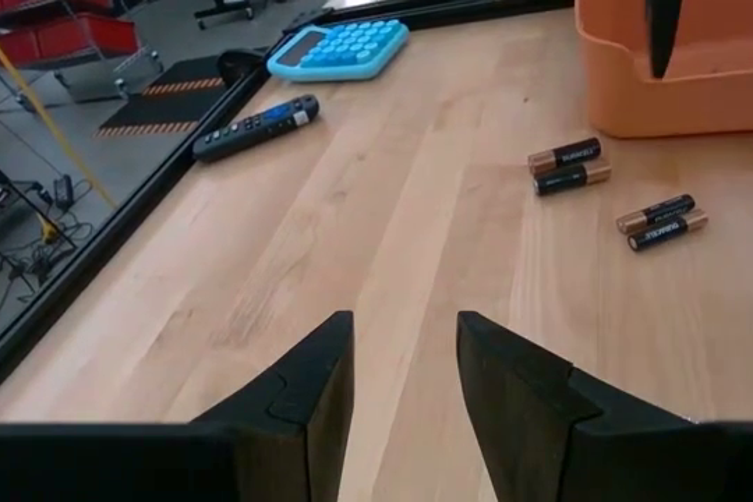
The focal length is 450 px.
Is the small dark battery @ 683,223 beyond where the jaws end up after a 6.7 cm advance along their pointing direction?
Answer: yes
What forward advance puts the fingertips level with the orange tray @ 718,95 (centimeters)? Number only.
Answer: 20.3
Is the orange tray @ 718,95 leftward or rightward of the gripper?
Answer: right
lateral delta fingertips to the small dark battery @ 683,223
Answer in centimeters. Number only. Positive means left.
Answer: -16.7
